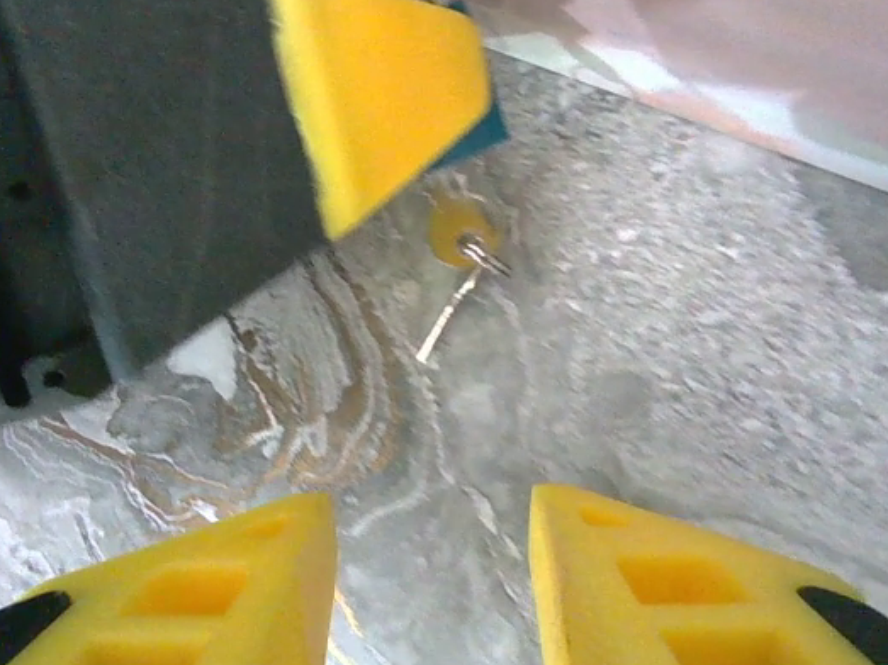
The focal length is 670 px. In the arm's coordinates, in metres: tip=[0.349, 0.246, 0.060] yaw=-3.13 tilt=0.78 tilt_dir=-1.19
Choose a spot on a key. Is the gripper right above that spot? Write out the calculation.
Key: at (457, 250)
Going straight down, the gripper lands at: (504, 501)
Gap right in the picture ~ -0.007 m
Gap up in the picture ~ 0.053 m
Picture right, in the arm's axes = (cos(yaw), sin(yaw)) = (cos(-3.13), sin(-3.13)) = (-1.000, -0.012)
Picture up, in the arm's axes = (-sin(yaw), cos(yaw)) = (0.012, -1.000)
Move = gap right * picture right + gap up * picture up = -0.007 * (-1.000, -0.012) + 0.053 * (0.012, -1.000) = (0.008, -0.053) m
Target = tip + move = (0.349, 0.246) + (0.008, -0.053) = (0.357, 0.193) m
Length of the move = sqrt(0.008**2 + (-0.053)**2) = 0.054 m
Lined up (within 0.02 m)? 0.054 >= 0.02, so no
